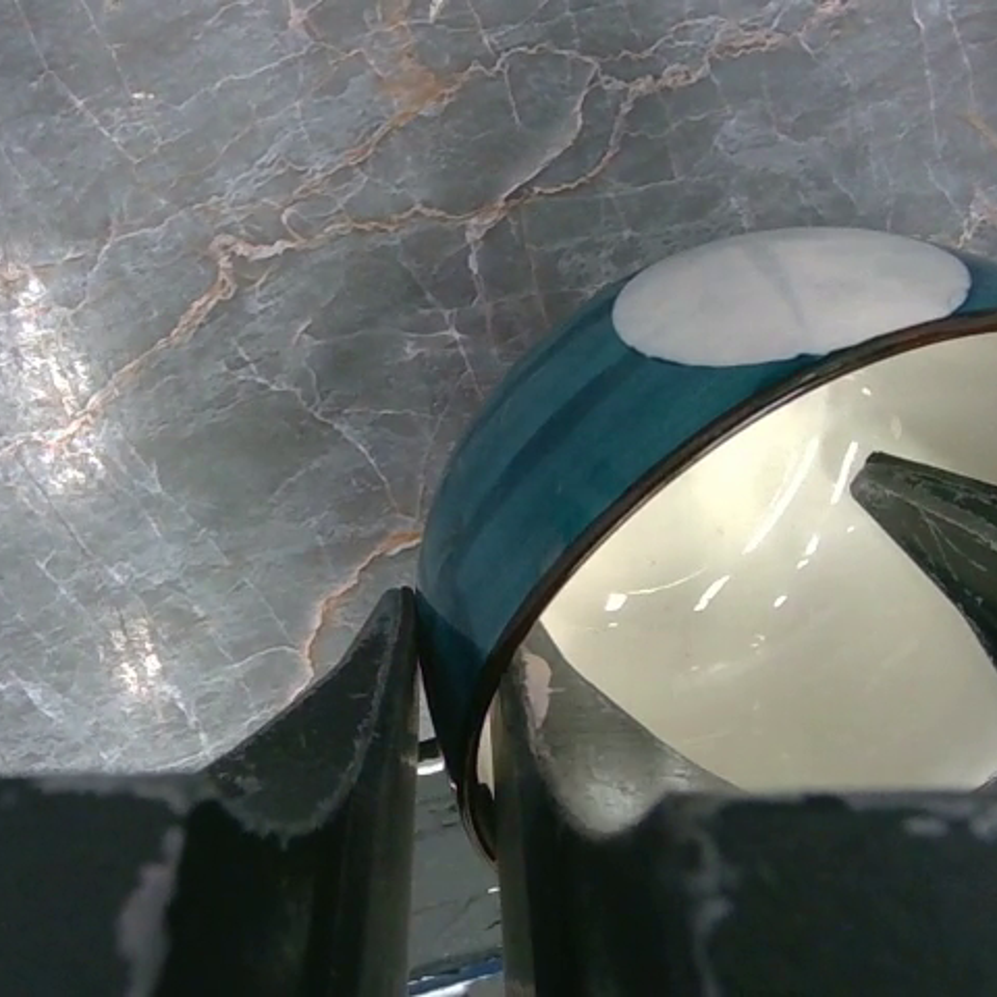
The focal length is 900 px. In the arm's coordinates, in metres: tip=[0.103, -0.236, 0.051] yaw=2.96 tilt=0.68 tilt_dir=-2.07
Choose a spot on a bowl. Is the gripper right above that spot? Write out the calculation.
Bowl: pixel (522, 462)
Going straight down, the gripper lands at: (407, 543)
Offset right in the picture ≈ 0.002 m
Offset up in the picture ≈ 0.031 m
Picture right, in the arm's axes = (cos(yaw), sin(yaw)) = (cos(2.96), sin(2.96)) = (-0.984, 0.181)
Picture up, in the arm's axes = (-sin(yaw), cos(yaw)) = (-0.181, -0.984)
Move = offset right × picture right + offset up × picture up = 0.002 × (-0.984, 0.181) + 0.031 × (-0.181, -0.984) = (-0.008, -0.030) m
New position = tip + move = (0.103, -0.236) + (-0.008, -0.030) = (0.095, -0.266) m
Length of the move = √((-0.008)² + (-0.030)²) = 0.031 m
Lined up (within 0.02 m)? 0.031 ≥ 0.02, so no
